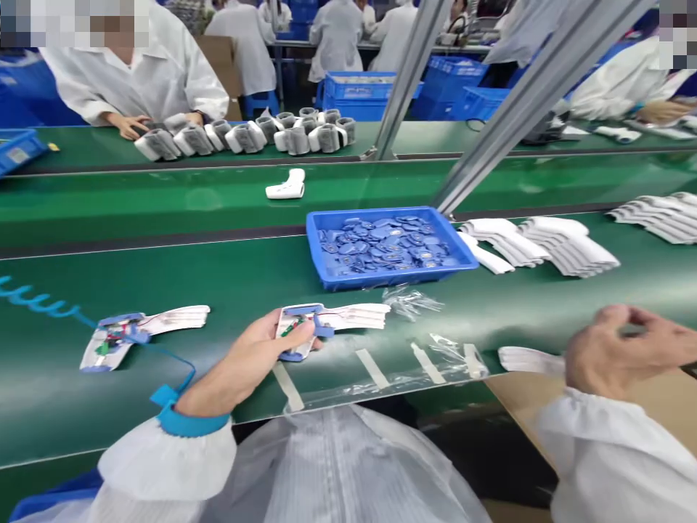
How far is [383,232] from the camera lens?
1.422 feet

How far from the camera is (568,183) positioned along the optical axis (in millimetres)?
1755

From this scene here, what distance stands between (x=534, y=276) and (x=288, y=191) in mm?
543

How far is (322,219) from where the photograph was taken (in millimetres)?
419

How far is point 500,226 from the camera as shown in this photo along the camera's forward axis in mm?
503

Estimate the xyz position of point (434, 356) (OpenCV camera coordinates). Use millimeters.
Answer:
(118, 176, 343)

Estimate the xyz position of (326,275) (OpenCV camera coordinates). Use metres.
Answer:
(-0.033, 0.027, 0.323)

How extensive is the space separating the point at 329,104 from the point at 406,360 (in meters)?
2.044

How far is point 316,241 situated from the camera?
0.358 meters

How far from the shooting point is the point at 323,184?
0.812 m

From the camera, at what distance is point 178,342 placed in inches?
11.42

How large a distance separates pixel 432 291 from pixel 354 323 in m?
0.180

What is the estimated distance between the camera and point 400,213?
44.5 cm

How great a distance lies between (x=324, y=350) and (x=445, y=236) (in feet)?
1.048

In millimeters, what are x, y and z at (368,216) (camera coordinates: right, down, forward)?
(36, -112, 433)

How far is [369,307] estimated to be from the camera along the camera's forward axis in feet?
0.991
